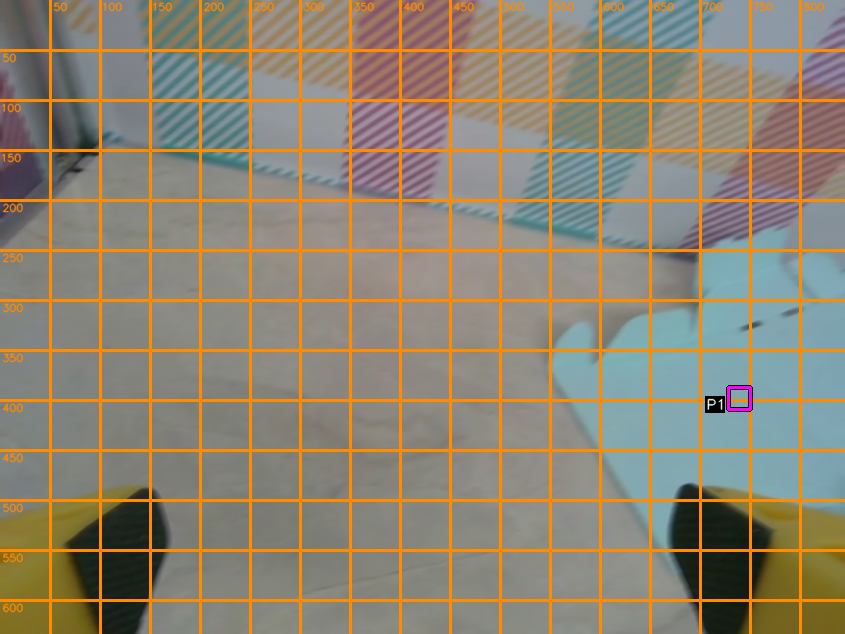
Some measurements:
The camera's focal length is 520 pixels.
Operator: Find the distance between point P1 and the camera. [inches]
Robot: 15 inches.
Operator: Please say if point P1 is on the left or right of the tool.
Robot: Right.
